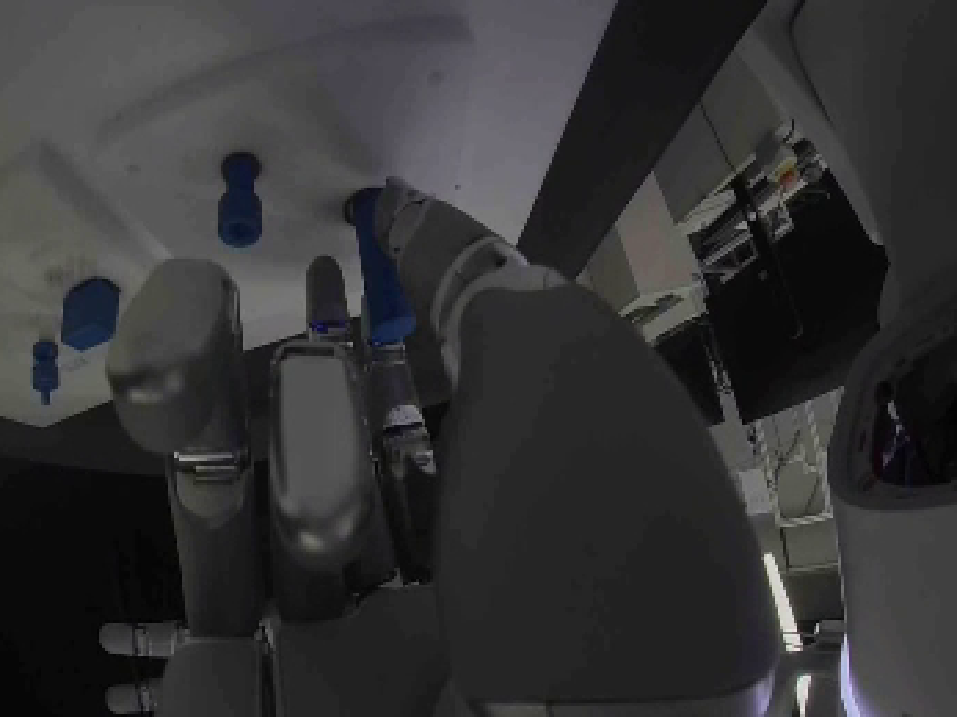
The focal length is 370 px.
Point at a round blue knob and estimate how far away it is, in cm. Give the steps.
Location: (238, 210)
Edges: (239, 155), (239, 246)
Size in pixels = 246 - 155 = 91 px
Actual size ≈ 2.2 cm
Distance from the camera = focal length · actual size / size in pixels = 370 · 2.2 / 91 = 8.9 cm
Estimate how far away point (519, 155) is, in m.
0.151
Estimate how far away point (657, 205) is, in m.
1.459
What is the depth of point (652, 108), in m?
0.148
